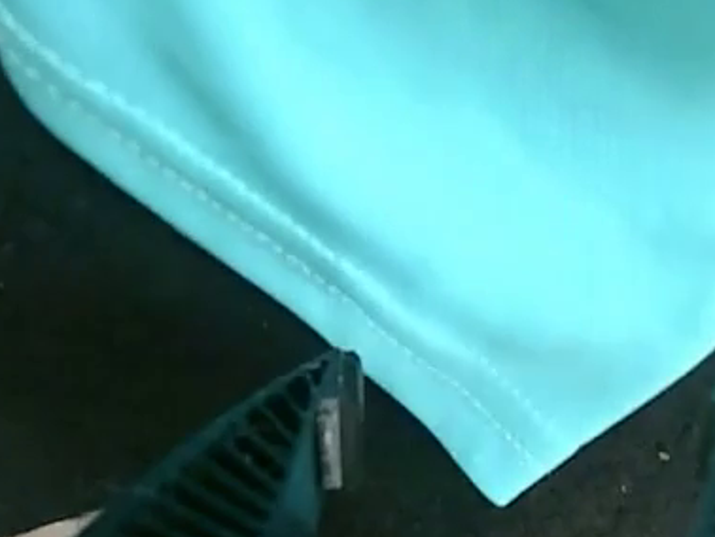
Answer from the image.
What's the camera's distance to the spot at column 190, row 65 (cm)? approximately 13.2cm
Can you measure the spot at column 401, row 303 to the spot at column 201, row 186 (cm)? approximately 3.8cm
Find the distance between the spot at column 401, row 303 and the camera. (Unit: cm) approximately 14.2cm
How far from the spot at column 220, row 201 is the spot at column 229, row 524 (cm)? approximately 6.1cm
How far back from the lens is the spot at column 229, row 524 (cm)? approximately 9.7cm
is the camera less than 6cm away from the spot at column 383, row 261 nope
